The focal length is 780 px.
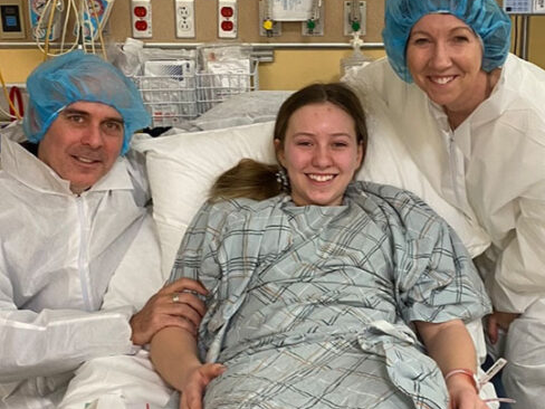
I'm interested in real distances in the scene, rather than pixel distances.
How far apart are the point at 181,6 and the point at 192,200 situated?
0.88 m

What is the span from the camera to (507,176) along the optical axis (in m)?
1.86

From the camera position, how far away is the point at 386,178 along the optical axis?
200 centimetres

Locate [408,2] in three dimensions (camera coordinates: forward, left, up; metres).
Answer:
(1.81, -0.32, 0.48)

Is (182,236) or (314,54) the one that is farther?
(314,54)

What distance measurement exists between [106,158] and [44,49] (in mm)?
831

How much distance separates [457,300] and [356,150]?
0.44 metres

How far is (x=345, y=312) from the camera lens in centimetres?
171

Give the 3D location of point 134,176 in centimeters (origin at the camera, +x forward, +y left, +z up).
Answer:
(211, 37, 8)

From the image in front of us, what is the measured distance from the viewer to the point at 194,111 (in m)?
2.50

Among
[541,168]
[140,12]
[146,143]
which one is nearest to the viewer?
[541,168]

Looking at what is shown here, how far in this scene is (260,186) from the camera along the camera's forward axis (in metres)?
1.97

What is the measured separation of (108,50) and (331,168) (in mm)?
1074

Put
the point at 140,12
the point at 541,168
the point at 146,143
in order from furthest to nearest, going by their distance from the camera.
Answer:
the point at 140,12 > the point at 146,143 > the point at 541,168

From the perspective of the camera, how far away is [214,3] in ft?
8.58

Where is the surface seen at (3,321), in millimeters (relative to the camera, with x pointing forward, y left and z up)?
(1751, 587, -255)

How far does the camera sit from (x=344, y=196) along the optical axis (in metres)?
1.97

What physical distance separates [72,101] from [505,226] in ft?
3.68

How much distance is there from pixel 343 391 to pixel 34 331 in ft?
2.35

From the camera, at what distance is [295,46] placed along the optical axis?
265 cm

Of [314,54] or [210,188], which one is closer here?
[210,188]

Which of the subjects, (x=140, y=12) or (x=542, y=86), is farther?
(x=140, y=12)

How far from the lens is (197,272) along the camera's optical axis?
6.21ft
